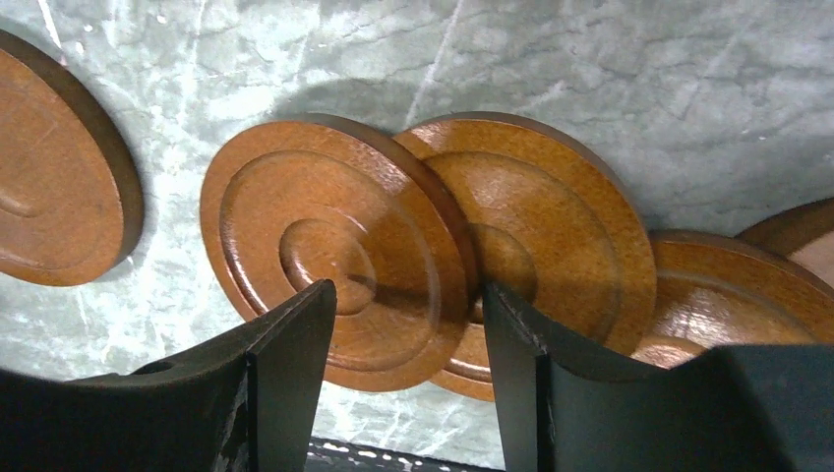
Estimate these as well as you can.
- How far must the arm move sideways so the gripper is aligned with the brown wooden coaster at pixel (71, 191)?
- 5 inches to the left
